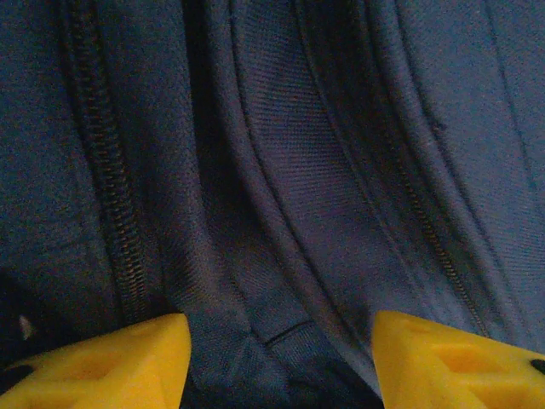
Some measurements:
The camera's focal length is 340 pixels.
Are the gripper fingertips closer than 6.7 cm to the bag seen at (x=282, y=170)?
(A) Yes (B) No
A
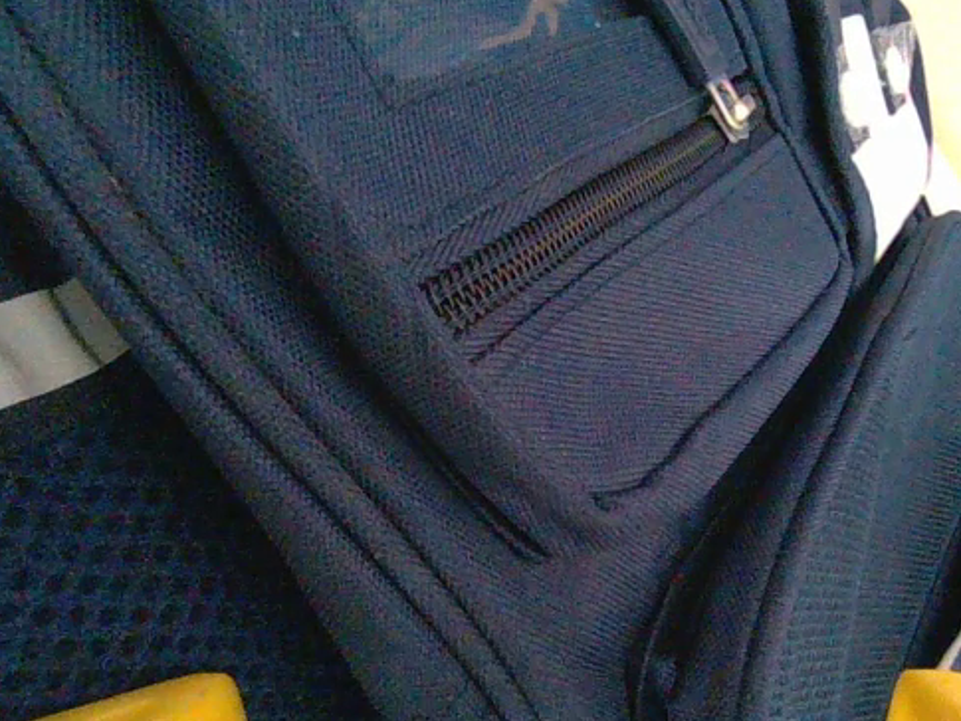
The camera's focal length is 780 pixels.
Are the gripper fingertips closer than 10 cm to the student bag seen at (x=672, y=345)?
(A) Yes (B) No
A
